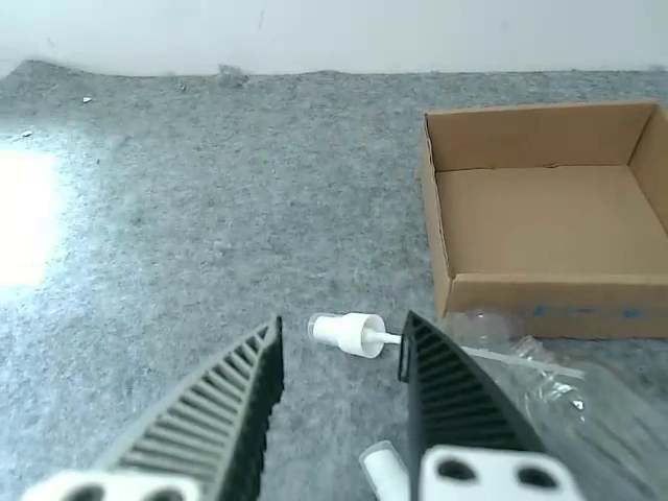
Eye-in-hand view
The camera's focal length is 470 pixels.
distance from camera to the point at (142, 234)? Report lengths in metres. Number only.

0.381

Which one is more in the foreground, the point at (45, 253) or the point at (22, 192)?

point at (45, 253)

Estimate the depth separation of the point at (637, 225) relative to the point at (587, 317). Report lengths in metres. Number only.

0.069

